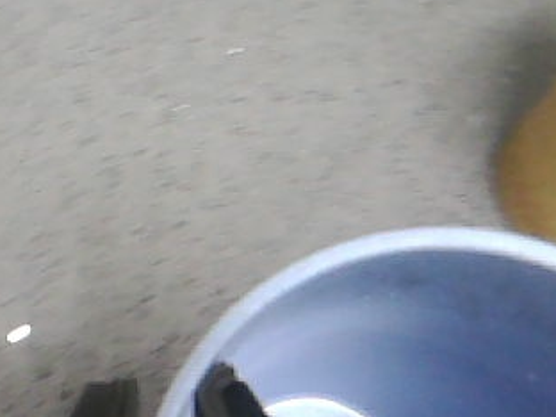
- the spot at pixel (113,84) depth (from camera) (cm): 32.9
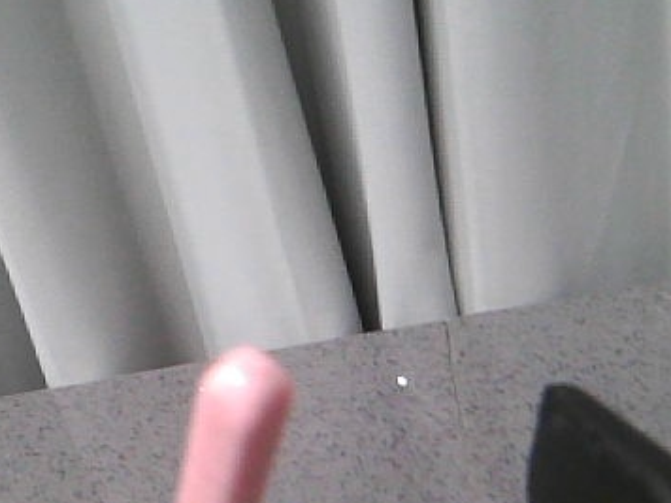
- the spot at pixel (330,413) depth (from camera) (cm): 44.7
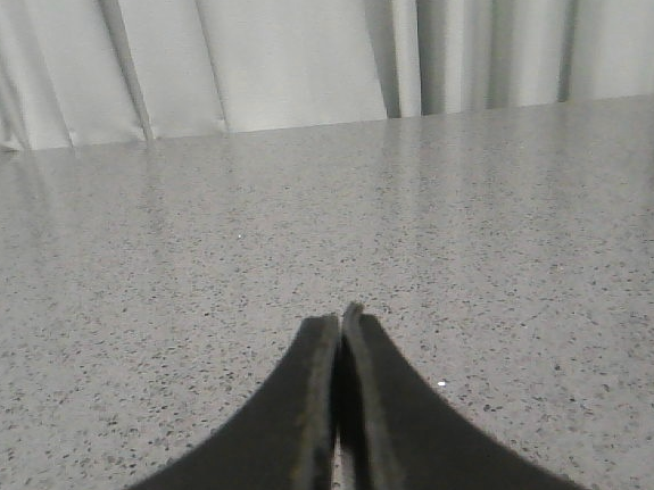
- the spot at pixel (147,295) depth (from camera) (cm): 32.9
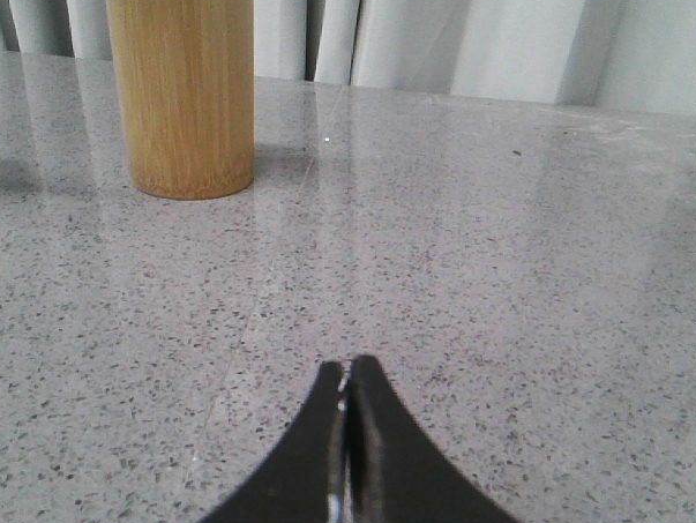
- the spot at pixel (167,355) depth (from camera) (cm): 22.6
